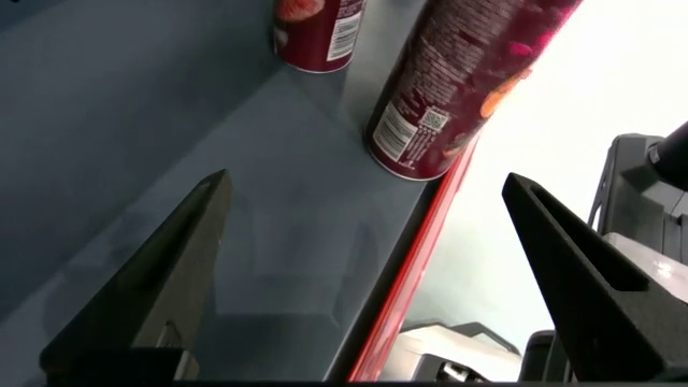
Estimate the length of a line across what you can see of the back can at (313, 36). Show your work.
True size: about 6.0 cm
Endpoints: (273, 36), (356, 36)
Apparent size = 356 - 273 = 83 px
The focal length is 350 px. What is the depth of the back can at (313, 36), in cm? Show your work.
Distance = focal length * true size / apparent size = 350 * 6.0 / 83 = 25.3 cm
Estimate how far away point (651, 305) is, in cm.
7.5
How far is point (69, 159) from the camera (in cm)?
19.8
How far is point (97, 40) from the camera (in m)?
0.24
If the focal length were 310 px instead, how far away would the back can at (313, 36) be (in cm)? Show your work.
Distance = focal length * true size / apparent size = 310 * 6.0 / 83 = 22.4 cm
